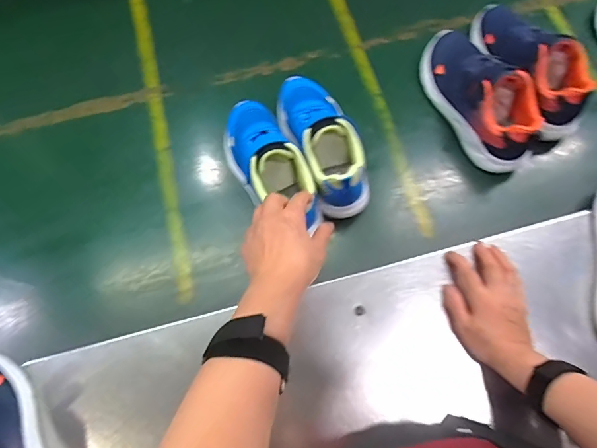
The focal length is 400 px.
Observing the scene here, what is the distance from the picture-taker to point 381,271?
53.4cm

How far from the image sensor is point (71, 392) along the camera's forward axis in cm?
48.4

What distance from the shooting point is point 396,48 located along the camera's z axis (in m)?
0.686

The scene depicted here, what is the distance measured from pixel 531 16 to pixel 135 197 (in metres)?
0.755

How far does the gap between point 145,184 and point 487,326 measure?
513 millimetres

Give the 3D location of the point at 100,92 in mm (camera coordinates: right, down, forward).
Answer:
(-368, -244, 749)

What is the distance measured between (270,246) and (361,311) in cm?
20.0

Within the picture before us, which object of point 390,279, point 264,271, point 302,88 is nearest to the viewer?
point 264,271

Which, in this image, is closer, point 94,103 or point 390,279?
point 390,279

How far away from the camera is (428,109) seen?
2.145 feet

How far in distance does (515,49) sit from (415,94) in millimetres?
156

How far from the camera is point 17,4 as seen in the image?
2.258ft

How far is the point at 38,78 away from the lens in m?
0.718

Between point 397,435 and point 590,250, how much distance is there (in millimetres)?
345

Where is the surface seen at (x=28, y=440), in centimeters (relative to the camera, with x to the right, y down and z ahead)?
(-29.9, 23.9, 44.8)

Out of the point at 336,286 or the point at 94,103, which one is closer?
the point at 336,286

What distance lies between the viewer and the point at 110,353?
0.500 metres

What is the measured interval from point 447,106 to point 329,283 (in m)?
0.339

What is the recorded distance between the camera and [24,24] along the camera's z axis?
69.8 cm

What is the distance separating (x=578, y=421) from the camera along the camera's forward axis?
1.201 feet

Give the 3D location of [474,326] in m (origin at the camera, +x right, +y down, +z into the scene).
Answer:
(0.208, 0.121, 0.478)

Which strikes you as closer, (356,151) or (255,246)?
(255,246)

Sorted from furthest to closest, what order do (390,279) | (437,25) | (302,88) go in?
(437,25) > (302,88) > (390,279)
